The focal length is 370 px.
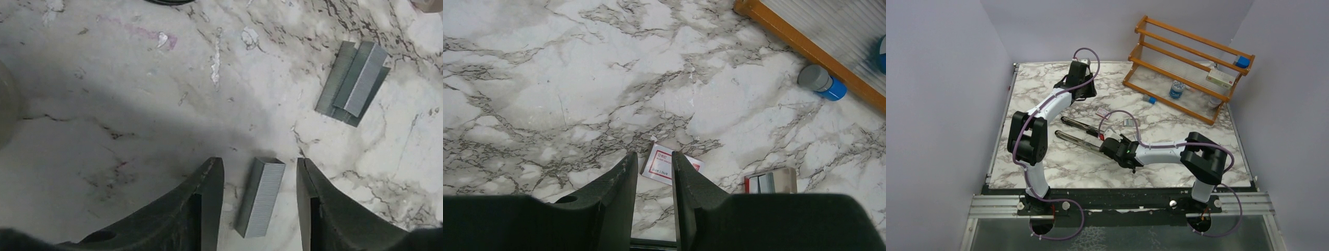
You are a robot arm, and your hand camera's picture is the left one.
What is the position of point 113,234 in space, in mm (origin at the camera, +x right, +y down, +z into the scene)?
(-21, 22, 78)

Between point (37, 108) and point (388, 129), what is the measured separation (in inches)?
6.92

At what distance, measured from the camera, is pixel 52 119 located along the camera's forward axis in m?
0.123

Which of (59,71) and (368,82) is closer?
(59,71)

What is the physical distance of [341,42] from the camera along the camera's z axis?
0.551 feet

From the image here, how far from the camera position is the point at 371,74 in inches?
6.78

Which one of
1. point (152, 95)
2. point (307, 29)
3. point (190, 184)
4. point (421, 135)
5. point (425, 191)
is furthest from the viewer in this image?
point (425, 191)

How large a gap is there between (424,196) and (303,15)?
0.573ft

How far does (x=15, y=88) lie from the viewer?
4.47 inches

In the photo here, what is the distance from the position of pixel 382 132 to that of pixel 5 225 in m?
0.180

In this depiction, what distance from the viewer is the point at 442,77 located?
21.6 cm

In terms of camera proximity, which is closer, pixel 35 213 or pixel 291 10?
pixel 35 213

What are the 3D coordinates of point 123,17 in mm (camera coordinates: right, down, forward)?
(-31, -35, 123)

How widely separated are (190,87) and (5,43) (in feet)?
0.189

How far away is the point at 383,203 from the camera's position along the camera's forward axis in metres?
0.225

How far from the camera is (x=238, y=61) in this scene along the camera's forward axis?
0.147 metres

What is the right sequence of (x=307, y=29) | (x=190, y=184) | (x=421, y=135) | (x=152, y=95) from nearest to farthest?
(x=190, y=184)
(x=152, y=95)
(x=307, y=29)
(x=421, y=135)

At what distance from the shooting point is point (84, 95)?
0.125m

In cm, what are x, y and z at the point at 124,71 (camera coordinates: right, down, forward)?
(-3.2, -1.8, 12.8)

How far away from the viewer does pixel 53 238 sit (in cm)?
13.4

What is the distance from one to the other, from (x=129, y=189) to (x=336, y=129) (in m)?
0.104

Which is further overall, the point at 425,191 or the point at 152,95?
the point at 425,191

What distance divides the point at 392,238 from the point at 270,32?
0.103m
